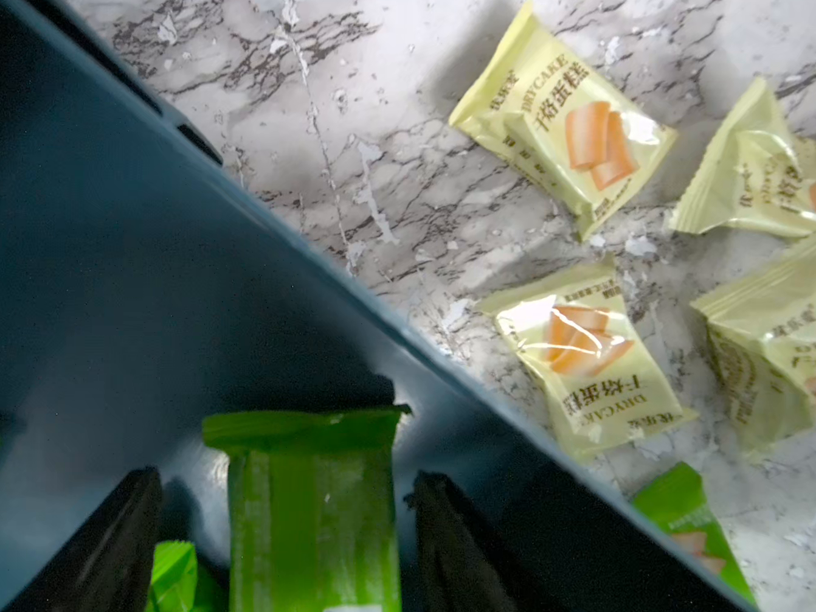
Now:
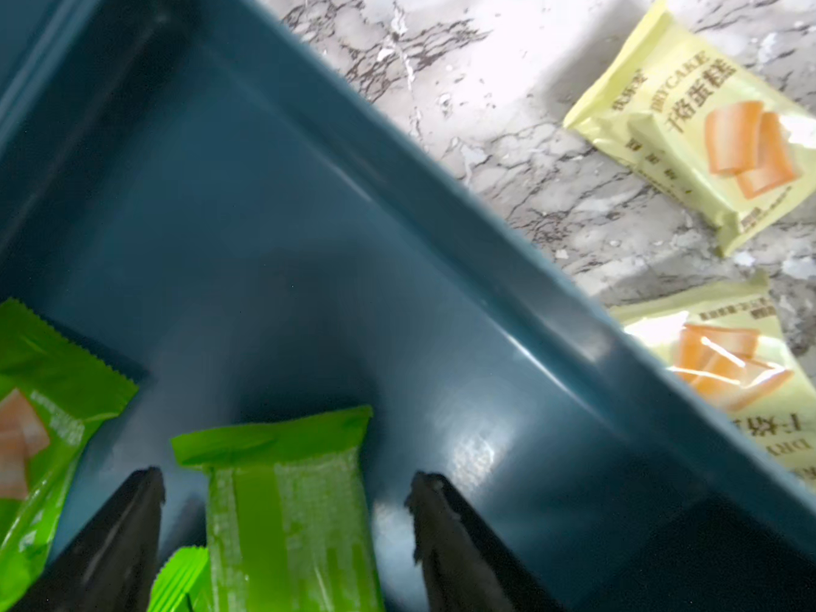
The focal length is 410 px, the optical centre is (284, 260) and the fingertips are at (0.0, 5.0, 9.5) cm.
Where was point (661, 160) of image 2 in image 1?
[531, 156]
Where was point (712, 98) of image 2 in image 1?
[571, 99]
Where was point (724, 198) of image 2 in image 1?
[581, 190]
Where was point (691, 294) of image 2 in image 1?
[557, 277]
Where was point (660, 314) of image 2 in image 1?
[534, 297]
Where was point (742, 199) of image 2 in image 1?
[595, 191]
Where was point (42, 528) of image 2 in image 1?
out of view
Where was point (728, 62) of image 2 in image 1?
[582, 65]
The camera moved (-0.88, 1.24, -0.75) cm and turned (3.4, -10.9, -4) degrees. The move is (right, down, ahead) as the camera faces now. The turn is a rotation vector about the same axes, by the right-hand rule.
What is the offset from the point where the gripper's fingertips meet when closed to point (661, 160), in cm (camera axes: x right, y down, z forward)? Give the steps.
Match in image 1: (531, 156)
Lens distortion: small
Corrected for the turn = (531, 156) rotated by (-3.4, 10.9, 4) degrees = (655, 191)
Disparity in y = 191 - 160 = 31 px
Pixels from centre = 191 - 260 = -69 px
Depth = (focal length · move down - pixels from centre · move ahead) / disparity = (410 · 1.24 - (-69) · (-0.75)) / 31 = (508.4 - 51.75) / 31 = 456.65 / 31 = 14.7 cm
Right of the camera ≈ 13.5 cm
Down from the camera ≈ -3.4 cm
From the fingertips = (right, down, depth) - fingertips = (13.5, -3.4, 14.7) - (0.0, 5.0, 9.5) = (13.5, -8.4, 5.2) cm
Is that point where the fingertips would close? no
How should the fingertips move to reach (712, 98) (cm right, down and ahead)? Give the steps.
Match in image 1: (571, 99)
Lens distortion: small
Corrected for the turn = (571, 99) rotated by (-3.4, 10.9, 4) degrees = (710, 127)
Disparity in y = 127 - 98 = 29 px
Pixels from centre = 127 - 260 = -133 px
Depth = (focal length · move down - pixels from centre · move ahead) / disparity = (410 · 1.24 - (-133) · (-0.75)) / 29 = (508.4 - 99.75) / 29 = 408.65 / 29 = 14.1 cm
Right of the camera ≈ 14.8 cm
Down from the camera ≈ -5.3 cm
From the fingertips = (right, down, depth) - fingertips = (14.8, -5.3, 14.1) - (0.0, 5.0, 9.5) = (14.8, -10.3, 4.6) cm
Is that point where the fingertips would close? no
